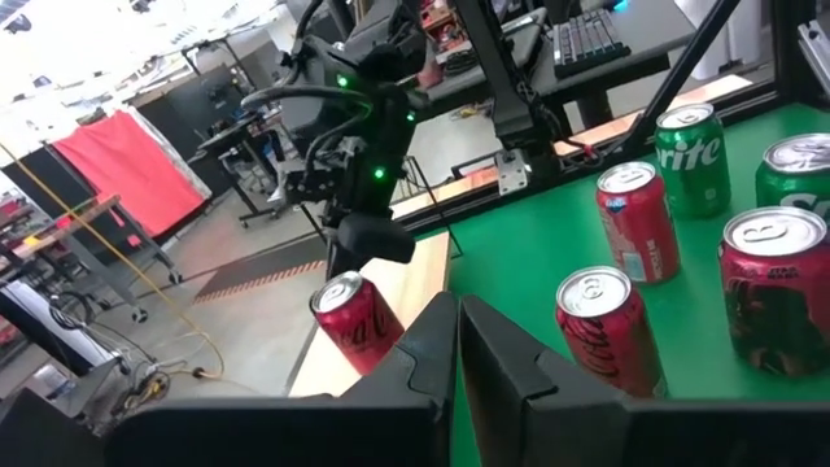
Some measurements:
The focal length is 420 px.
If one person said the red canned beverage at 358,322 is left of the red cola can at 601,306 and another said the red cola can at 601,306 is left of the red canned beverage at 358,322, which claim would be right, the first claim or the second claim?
the first claim
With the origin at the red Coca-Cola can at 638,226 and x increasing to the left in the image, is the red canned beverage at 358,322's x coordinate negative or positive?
positive
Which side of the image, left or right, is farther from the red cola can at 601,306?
left
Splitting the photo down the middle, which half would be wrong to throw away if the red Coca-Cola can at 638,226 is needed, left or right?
right
